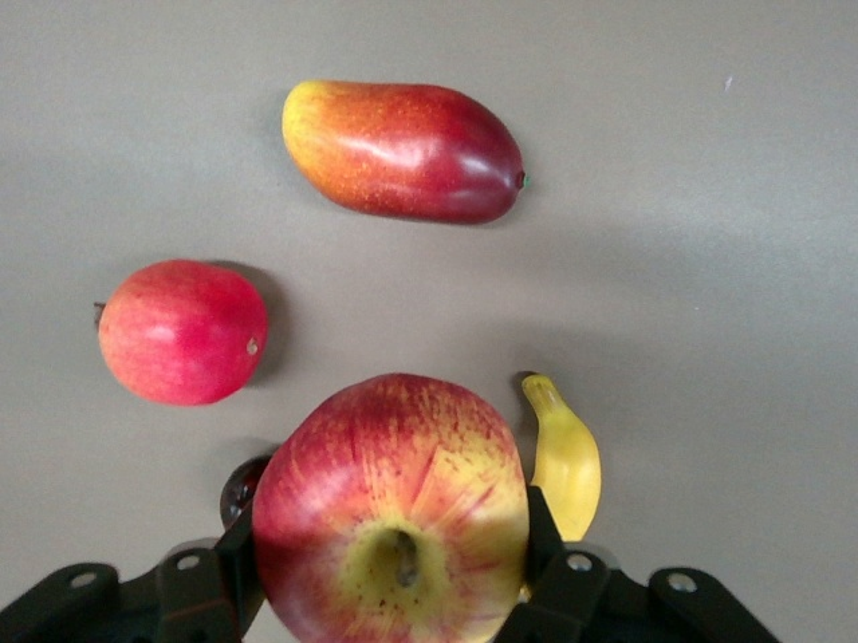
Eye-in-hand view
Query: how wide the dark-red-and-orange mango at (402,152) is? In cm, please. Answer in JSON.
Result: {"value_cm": 6.1}
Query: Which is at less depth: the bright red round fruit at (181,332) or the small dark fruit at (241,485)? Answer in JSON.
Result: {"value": "bright red round fruit"}
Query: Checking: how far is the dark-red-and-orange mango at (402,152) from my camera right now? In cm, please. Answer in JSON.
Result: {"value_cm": 23.3}
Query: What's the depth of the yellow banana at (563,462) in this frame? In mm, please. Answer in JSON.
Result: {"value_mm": 295}
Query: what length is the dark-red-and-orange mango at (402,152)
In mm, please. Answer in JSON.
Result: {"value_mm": 116}
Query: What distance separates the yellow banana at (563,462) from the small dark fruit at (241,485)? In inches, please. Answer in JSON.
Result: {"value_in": 7.1}
